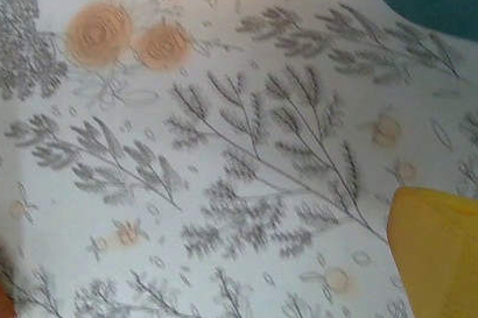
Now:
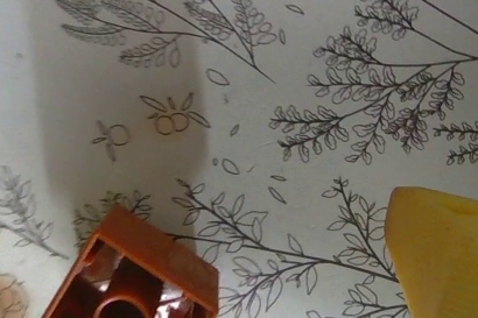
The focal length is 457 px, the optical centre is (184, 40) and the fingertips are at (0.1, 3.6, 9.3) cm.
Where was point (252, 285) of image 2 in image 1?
out of view
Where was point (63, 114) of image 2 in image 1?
[72, 233]
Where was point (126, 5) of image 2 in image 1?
[107, 170]
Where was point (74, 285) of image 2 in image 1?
out of view
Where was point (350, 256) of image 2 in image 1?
out of view
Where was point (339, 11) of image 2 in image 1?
[216, 168]
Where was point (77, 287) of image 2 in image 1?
out of view
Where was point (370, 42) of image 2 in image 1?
[232, 185]
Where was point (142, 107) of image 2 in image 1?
[113, 228]
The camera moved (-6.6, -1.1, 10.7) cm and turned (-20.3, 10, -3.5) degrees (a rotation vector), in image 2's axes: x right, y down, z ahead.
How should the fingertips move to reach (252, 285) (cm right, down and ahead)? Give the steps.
In image 1: out of view, so can't triangulate
Depth by eye ≈ 11.7 cm
Right of the camera = (x − centre x) × depth ÷ focal length = (252 − 184) × 11.7 ÷ 457 = 1.7 cm
Down from the camera = (y − centre y) × depth ÷ focal length = (285 − 40) × 11.7 ÷ 457 = 6.3 cm
From the fingertips = (right, down, depth) − fingertips = (1.7, 6.3, 11.7) − (0.1, 3.6, 9.3) = (1.6, 2.7, 2.4) cm
Between the fingers? no
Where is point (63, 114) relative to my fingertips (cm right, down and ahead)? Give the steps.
In image 1: (72, 233)
Lens distortion: small
Corrected for the turn = (72, 233) rotated by (20.3, -10, 3.5) degrees = (-12, 57)
Shift in x = -12 − 63 = -75 px
Pixels from centre = -12 − 184 = -196 px
Depth = (focal length × move right − pixels from centre × move ahead) ÷ shift = (457 × (-6.6) − (-196) × 10.7) ÷ (-75) = (-3016.2 − (-2097.2)) ÷ (-75) = -919 ÷ (-75) = 12.3 cm
Right of the camera = (x − centre x) × depth ÷ focal length = (63 − 184) × 12.3 ÷ 457 = -3.3 cm
Down from the camera = (y − centre y) × depth ÷ focal length = (114 − 40) × 12.3 ÷ 457 = 2.0 cm
From the fingertips = (right, down, depth) − fingertips = (-3.3, 2.0, 12.3) − (0.1, 3.6, 9.3) = (-3.4, -1.6, 3.0) cm
Between the fingers? no
